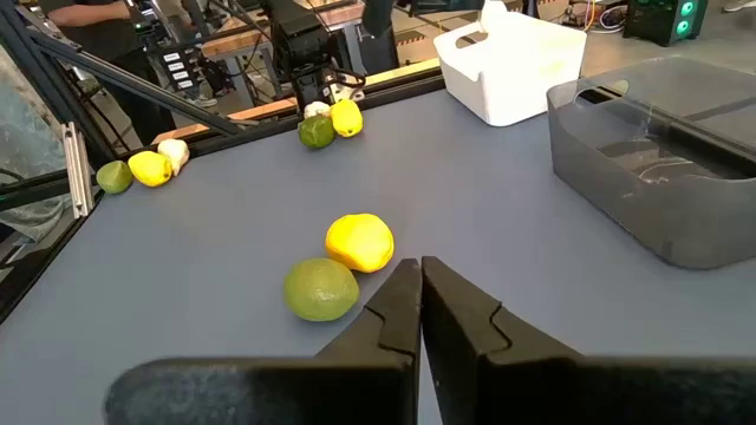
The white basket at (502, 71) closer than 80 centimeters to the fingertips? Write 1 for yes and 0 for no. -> 1
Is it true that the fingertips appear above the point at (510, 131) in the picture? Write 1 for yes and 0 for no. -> 0
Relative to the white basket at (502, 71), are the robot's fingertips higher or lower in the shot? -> Lower
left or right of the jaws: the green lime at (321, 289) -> Left
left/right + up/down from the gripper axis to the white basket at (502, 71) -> Right by 14.0 centimeters, then up by 5.5 centimeters
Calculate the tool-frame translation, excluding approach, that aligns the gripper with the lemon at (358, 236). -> Left by 2.6 centimeters, then down by 7.3 centimeters
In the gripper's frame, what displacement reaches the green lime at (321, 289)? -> Left by 5.2 centimeters, then down by 9.8 centimeters, then forward by 15.3 centimeters
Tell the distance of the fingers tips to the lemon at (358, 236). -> About 21.1 centimeters
